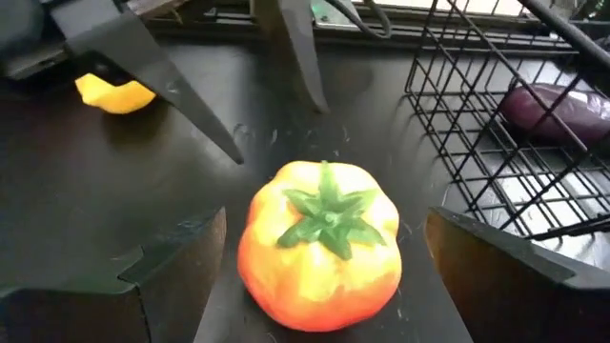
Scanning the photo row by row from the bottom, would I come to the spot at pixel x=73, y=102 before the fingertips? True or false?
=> false
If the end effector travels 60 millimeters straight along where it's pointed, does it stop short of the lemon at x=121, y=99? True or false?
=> true
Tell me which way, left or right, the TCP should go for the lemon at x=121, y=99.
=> left
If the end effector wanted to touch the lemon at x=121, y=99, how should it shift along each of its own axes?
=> 134 millimeters left / 26 millimeters up / 119 millimeters forward
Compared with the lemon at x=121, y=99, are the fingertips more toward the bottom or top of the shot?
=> bottom
